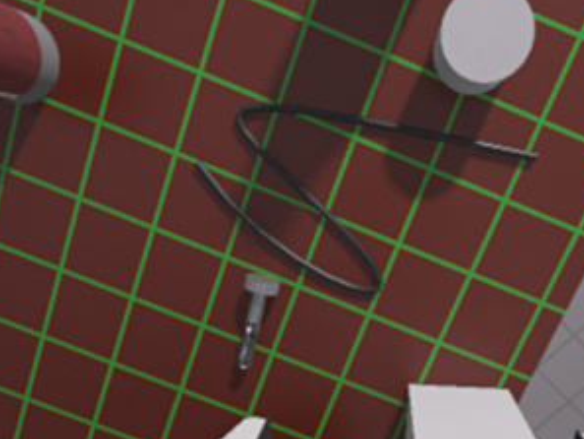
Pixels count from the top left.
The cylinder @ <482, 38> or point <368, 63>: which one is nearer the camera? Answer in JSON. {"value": "cylinder @ <482, 38>"}
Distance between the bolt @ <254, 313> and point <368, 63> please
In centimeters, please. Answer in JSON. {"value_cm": 14.7}
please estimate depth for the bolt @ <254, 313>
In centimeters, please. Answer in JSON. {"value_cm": 29.8}
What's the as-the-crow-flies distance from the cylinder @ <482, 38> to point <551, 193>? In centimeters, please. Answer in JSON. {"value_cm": 9.3}
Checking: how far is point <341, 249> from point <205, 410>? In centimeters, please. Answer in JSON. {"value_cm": 13.2}
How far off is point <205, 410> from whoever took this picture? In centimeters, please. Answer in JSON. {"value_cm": 32.3}
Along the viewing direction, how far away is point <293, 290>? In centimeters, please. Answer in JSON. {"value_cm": 30.7}
